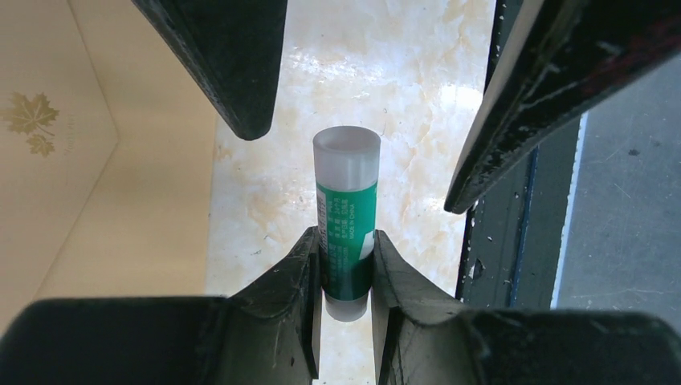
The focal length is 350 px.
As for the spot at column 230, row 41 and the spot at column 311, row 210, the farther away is the spot at column 311, row 210.
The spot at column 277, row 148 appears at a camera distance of 23.4 cm.
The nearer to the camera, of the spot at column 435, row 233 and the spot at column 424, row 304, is the spot at column 424, row 304.
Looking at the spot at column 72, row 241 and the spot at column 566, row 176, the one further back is the spot at column 566, row 176.
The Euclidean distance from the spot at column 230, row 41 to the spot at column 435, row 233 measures 24.9 cm.
